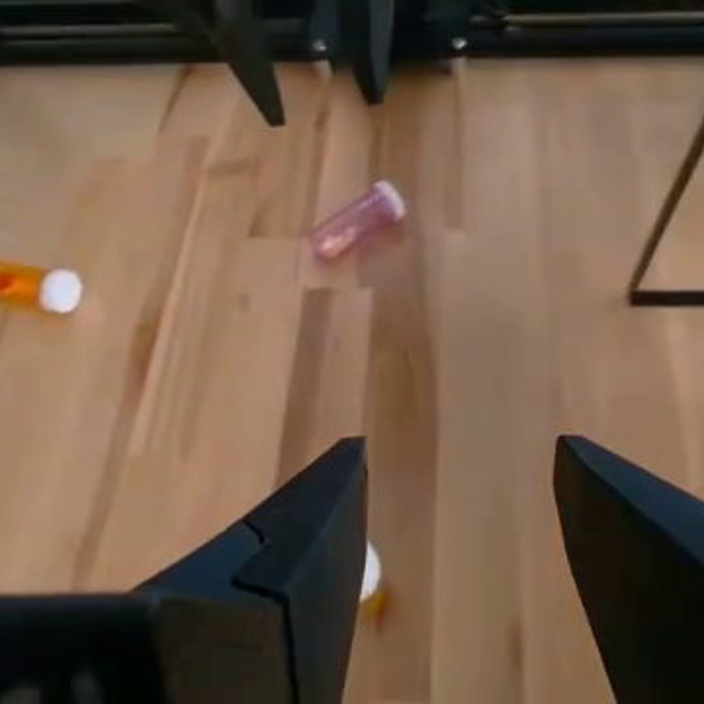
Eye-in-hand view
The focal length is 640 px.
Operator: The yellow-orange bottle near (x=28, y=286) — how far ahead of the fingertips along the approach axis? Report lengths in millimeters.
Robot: 290
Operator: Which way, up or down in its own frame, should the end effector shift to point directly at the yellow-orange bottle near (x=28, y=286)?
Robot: down
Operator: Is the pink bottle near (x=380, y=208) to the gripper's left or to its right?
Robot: left
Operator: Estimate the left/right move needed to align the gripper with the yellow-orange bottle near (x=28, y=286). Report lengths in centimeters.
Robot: 25.3 to the left
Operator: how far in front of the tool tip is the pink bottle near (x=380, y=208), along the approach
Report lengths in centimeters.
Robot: 32.2
